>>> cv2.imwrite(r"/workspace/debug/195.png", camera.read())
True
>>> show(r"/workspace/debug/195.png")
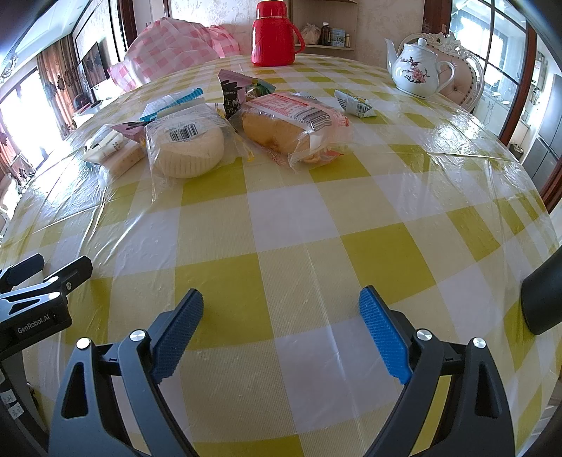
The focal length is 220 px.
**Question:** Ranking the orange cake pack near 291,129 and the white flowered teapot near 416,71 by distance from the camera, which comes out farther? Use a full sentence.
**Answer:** Seen from the camera, of the orange cake pack near 291,129 and the white flowered teapot near 416,71 the further one is the white flowered teapot.

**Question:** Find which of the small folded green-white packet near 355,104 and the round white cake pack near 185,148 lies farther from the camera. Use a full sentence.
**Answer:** Measured from the camera, the farther of the small folded green-white packet near 355,104 and the round white cake pack near 185,148 is the small folded green-white packet.

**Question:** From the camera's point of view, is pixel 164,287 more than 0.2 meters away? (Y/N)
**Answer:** N

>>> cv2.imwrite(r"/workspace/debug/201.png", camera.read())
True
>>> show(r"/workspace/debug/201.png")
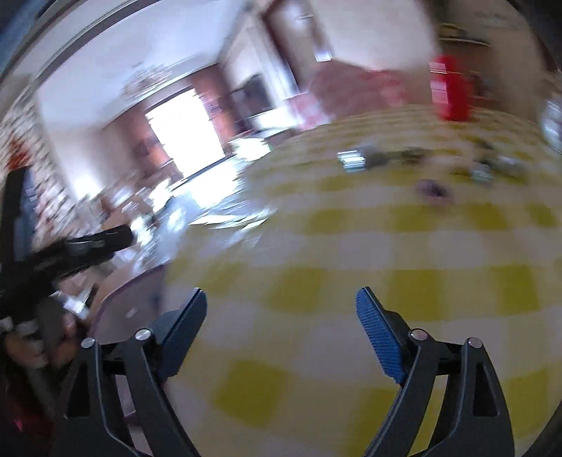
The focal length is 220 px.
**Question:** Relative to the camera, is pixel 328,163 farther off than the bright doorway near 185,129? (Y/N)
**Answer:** N

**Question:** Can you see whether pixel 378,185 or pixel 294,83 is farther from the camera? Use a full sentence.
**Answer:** Between pixel 294,83 and pixel 378,185, the one that lies farther from the camera is pixel 294,83.

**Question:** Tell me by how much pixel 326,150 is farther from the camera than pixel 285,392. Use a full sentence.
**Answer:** Depth-wise, pixel 326,150 exceeds pixel 285,392 by 0.419 meters.

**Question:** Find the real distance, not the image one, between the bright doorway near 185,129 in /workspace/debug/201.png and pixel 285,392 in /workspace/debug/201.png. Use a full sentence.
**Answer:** The 3D distance between the bright doorway near 185,129 in /workspace/debug/201.png and pixel 285,392 in /workspace/debug/201.png comes to 5.384 meters.

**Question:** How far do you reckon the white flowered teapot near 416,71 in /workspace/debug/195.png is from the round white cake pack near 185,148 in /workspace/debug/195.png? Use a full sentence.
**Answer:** The white flowered teapot near 416,71 in /workspace/debug/195.png and the round white cake pack near 185,148 in /workspace/debug/195.png are 0.526 meters apart.

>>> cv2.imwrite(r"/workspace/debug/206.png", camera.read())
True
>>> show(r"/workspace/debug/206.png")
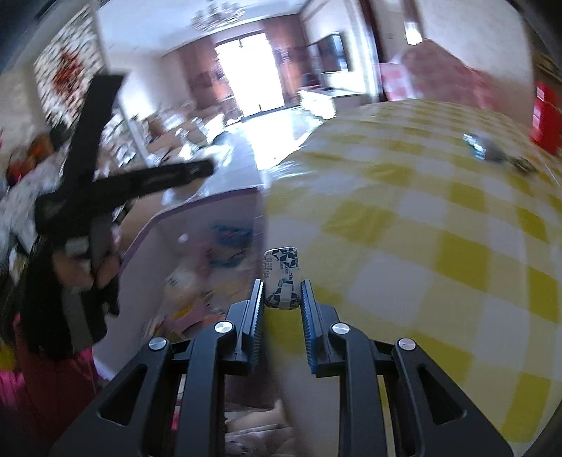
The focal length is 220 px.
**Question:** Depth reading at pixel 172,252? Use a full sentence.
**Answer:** Pixel 172,252 lies at roughly 0.414 meters from the camera.

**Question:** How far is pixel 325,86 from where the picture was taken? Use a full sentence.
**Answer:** Along the camera's viewing axis, pixel 325,86 is 3.681 meters out.

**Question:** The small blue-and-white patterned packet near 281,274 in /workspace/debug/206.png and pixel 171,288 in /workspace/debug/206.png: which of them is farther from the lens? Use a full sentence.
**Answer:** Of the small blue-and-white patterned packet near 281,274 in /workspace/debug/206.png and pixel 171,288 in /workspace/debug/206.png, the more remote from the camera is pixel 171,288 in /workspace/debug/206.png.

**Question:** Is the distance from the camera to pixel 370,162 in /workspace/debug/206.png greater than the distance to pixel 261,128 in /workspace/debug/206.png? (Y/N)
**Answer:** N

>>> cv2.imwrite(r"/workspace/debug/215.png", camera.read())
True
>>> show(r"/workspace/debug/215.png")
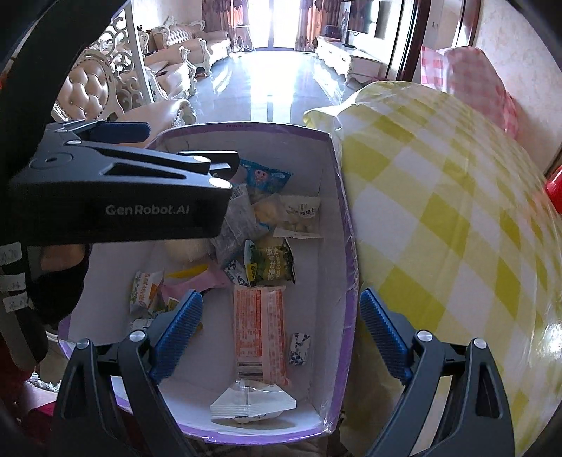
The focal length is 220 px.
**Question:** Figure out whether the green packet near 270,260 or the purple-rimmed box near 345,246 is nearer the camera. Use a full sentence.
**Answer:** Between the purple-rimmed box near 345,246 and the green packet near 270,260, the one more in the foreground is the purple-rimmed box.

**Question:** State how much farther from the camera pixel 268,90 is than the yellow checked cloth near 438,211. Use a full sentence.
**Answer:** The depth of pixel 268,90 exceeds that of the yellow checked cloth near 438,211 by 1.918 meters.

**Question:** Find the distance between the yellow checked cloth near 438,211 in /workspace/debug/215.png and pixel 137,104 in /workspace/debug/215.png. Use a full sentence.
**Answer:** The yellow checked cloth near 438,211 in /workspace/debug/215.png and pixel 137,104 in /workspace/debug/215.png are 1.851 meters apart.

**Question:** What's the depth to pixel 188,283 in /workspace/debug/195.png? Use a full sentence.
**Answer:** Pixel 188,283 in /workspace/debug/195.png has a depth from the camera of 0.125 meters.

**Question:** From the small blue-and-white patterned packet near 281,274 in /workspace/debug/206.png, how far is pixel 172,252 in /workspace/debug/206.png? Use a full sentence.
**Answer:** Between the small blue-and-white patterned packet near 281,274 in /workspace/debug/206.png and pixel 172,252 in /workspace/debug/206.png, the distance is 0.374 meters.

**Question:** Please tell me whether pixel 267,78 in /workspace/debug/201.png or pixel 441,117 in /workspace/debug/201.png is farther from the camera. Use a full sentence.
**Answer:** Out of pixel 267,78 in /workspace/debug/201.png and pixel 441,117 in /workspace/debug/201.png, the one further from the camera is pixel 267,78 in /workspace/debug/201.png.

